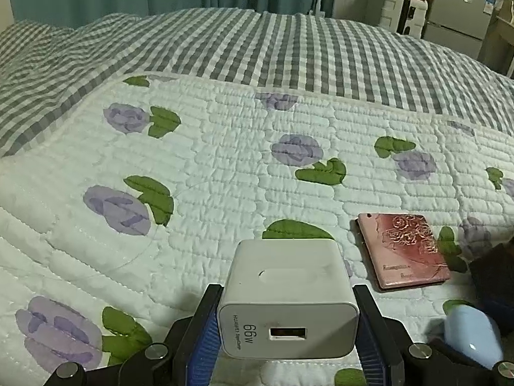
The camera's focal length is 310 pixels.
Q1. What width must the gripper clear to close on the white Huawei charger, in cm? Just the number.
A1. 4.5

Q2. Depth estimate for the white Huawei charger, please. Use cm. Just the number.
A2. 9.7

